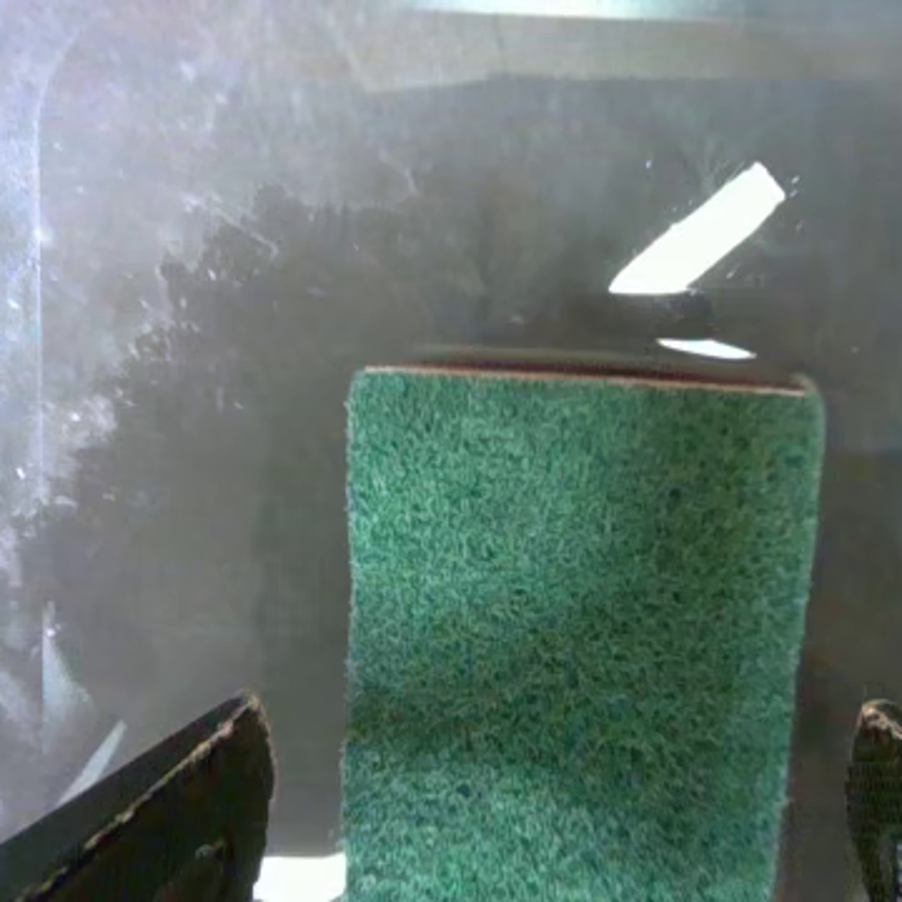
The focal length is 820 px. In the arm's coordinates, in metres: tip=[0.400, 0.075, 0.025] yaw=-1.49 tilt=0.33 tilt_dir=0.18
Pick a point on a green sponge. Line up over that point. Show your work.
Green sponge: pixel (577, 625)
Where the gripper would land: (554, 745)
Gap right in the image ≈ 0.003 m
Gap up in the image ≈ 0.015 m
Image right, in the arm's axes = (cos(yaw), sin(yaw)) = (cos(-1.49), sin(-1.49)) = (0.081, -0.997)
Image up, in the arm's axes = (-sin(yaw), cos(yaw)) = (0.997, 0.081)
Move = gap right × image right + gap up × image up = 0.003 × (0.081, -0.997) + 0.015 × (0.997, 0.081) = (0.015, -0.002) m
New position = tip + move = (0.400, 0.075) + (0.015, -0.002) = (0.415, 0.073) m
Length of the move = √(0.015² + (-0.002)²) = 0.015 m
Lined up before moving (within 0.02 m)? 0.015 < 0.02, so yes
